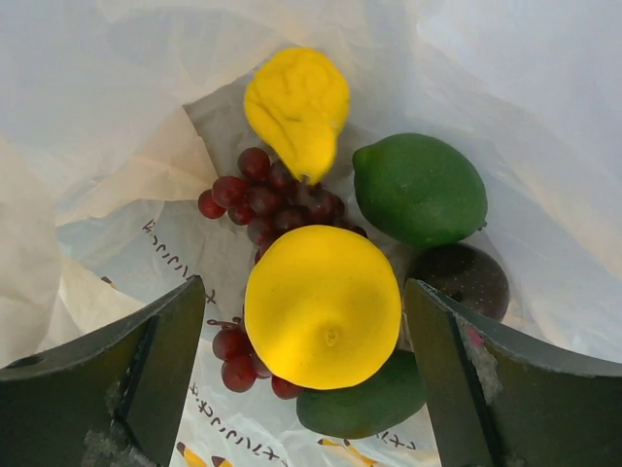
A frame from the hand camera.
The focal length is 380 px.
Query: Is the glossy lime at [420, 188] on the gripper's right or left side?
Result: right
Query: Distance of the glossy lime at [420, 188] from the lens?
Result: 21 centimetres
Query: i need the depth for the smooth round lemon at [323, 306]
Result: 16 centimetres
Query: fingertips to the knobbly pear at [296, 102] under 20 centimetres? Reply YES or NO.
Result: YES
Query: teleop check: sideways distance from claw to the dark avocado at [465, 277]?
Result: right by 9 centimetres
